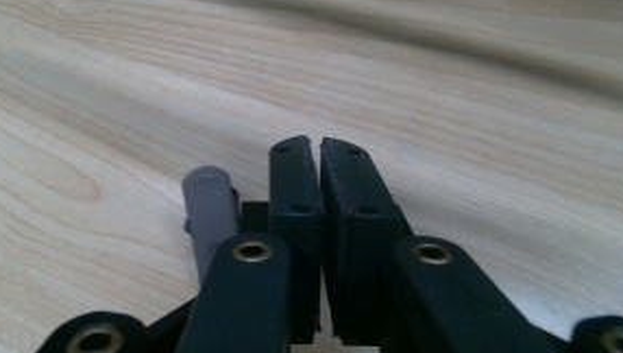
Check whether the distance from the camera to the short grey stub is below 2 inches.
No
Estimate depth: point <131, 83>. In inches, please. Digits only.
5.9
How far do you reckon point <7, 214> is from point <591, 227> (inches)? Digits only.
6.1
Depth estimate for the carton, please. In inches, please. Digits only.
Not in frame
